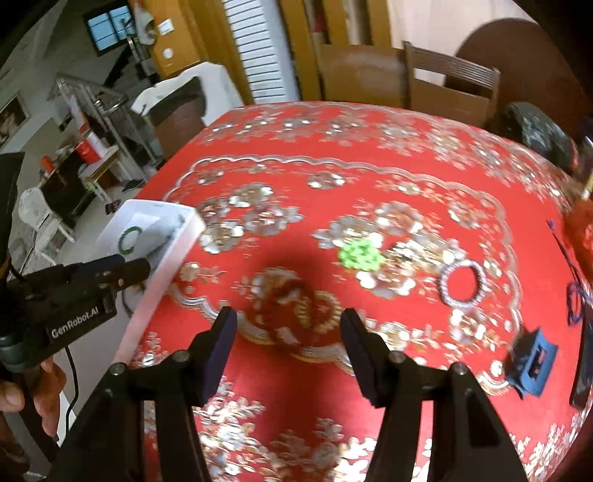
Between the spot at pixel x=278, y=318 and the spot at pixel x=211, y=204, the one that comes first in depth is the spot at pixel x=278, y=318.
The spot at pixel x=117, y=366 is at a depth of 0.062 metres.
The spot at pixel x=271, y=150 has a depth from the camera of 0.379 metres.
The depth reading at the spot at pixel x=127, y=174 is 2.127 metres.
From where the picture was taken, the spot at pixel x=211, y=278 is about 0.251 metres away.
